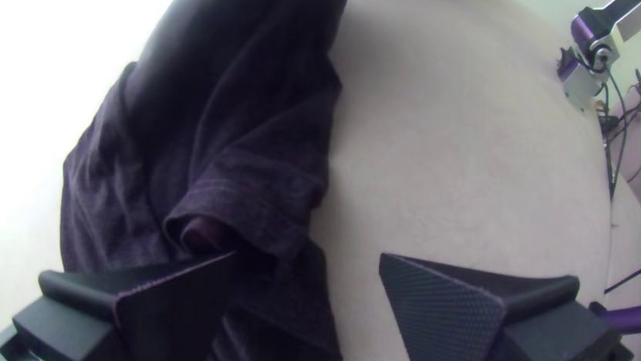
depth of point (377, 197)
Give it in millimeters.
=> 189 mm
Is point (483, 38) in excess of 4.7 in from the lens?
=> yes
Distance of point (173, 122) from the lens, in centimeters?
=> 17.0 cm
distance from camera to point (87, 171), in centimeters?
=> 16.1 cm
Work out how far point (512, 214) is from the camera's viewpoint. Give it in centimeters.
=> 18.4 cm
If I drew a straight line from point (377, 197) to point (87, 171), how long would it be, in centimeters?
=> 24.0 cm
